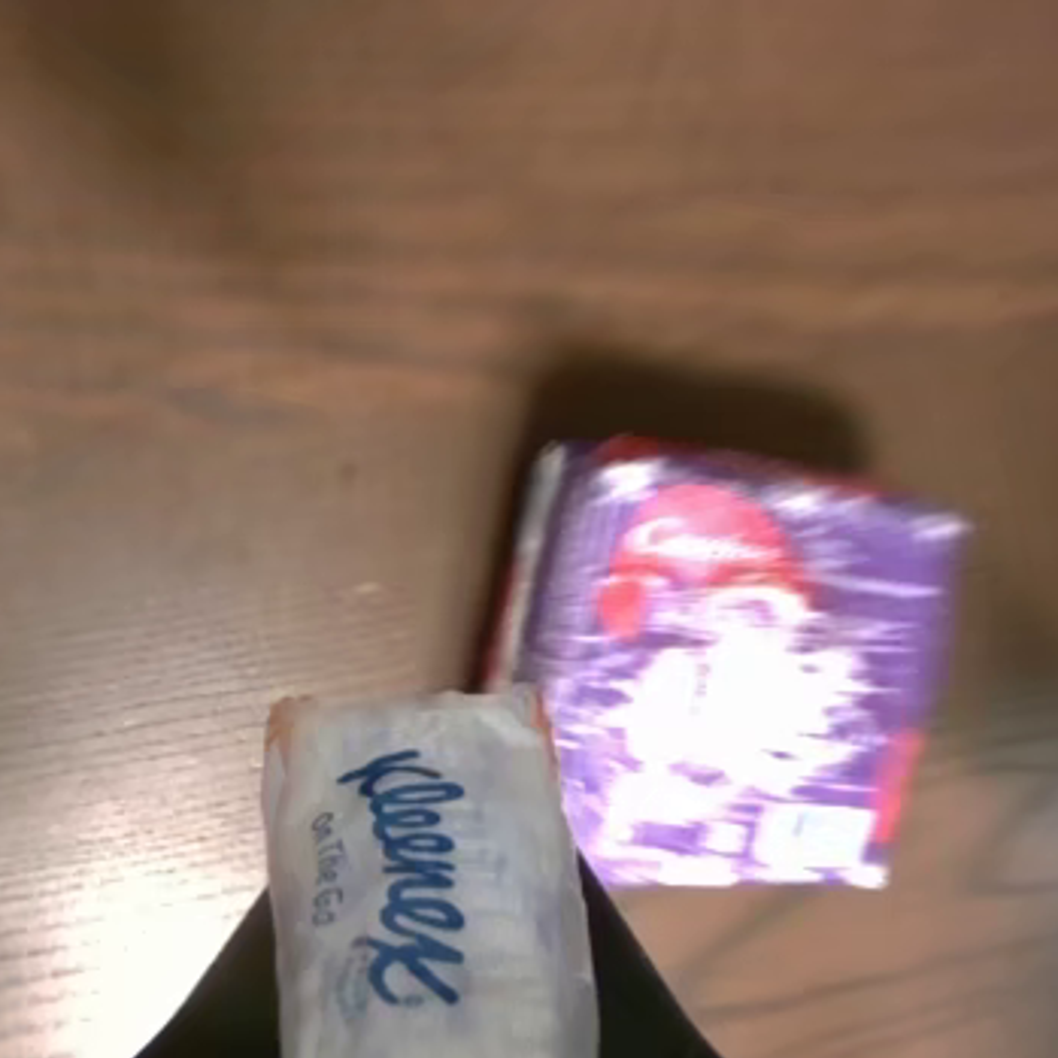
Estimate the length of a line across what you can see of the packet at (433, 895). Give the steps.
True size: about 2.5 cm
Opposite edges: (275, 904), (581, 888)
Apparent size = sqrt((581 - 275)^2 + (904 - 888)^2) = 306 px
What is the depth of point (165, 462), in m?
0.269
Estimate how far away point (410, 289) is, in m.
0.281
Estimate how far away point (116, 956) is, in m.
0.289
